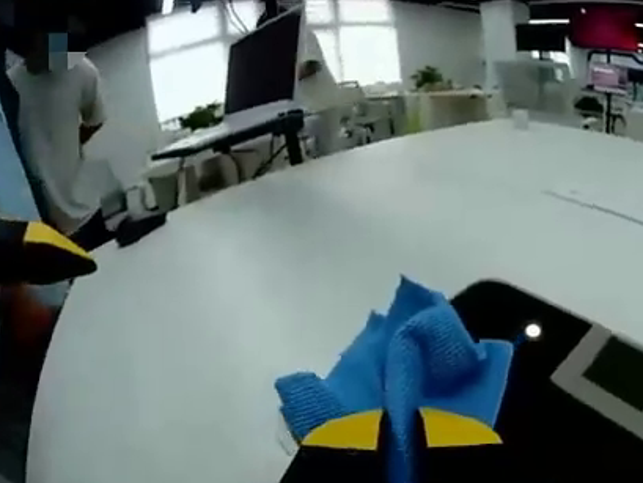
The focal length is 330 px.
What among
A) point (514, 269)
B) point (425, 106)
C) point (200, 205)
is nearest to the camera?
point (514, 269)

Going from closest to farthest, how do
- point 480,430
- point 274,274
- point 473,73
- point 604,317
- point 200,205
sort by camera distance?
point 480,430 → point 604,317 → point 274,274 → point 200,205 → point 473,73

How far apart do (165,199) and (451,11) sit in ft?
20.48

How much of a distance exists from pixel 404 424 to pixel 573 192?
36.8 centimetres

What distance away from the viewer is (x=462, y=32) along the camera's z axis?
5.25 m

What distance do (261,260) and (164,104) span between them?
175.84 inches

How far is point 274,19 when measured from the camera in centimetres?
68.8

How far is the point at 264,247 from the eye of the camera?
0.34 m

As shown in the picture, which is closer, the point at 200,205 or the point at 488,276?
the point at 488,276

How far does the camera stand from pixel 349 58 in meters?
4.71

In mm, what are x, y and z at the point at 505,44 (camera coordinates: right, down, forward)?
(3171, -3768, 4652)

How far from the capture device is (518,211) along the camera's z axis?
0.971 feet

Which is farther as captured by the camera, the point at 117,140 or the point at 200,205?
the point at 117,140

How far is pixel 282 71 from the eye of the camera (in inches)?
26.72

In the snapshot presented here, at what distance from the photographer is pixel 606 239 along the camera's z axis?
21.4cm

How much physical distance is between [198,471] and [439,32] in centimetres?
680.9

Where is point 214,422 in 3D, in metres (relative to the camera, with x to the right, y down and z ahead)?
(-0.063, 0.096, 0.155)

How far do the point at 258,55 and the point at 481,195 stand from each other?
0.68m

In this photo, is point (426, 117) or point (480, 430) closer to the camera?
point (480, 430)

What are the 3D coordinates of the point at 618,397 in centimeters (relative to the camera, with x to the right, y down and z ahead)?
(13.4, 7.2, 9.3)

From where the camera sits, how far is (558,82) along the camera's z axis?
125.7cm

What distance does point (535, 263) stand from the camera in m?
0.21

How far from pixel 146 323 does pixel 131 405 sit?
9.6 centimetres
